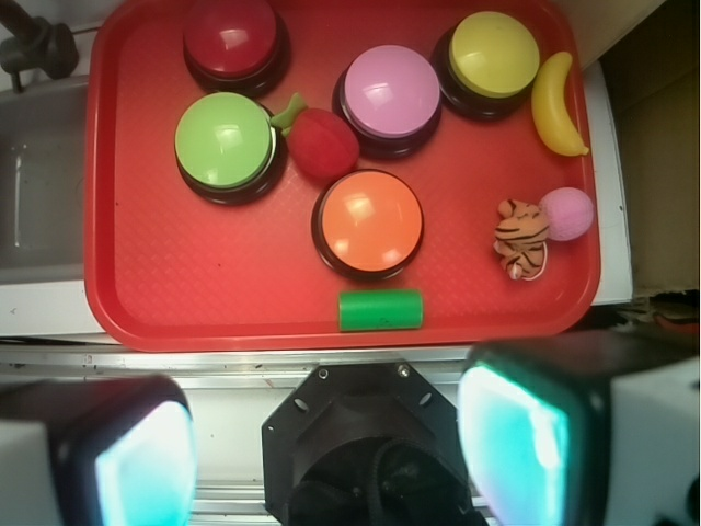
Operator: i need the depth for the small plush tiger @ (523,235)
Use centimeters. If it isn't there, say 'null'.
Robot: 25.1
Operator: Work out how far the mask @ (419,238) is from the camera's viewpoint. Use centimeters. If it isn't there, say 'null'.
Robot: null
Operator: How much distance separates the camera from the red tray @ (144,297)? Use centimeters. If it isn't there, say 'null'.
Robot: 29.3
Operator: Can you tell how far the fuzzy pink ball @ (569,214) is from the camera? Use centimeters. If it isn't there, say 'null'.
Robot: 25.9
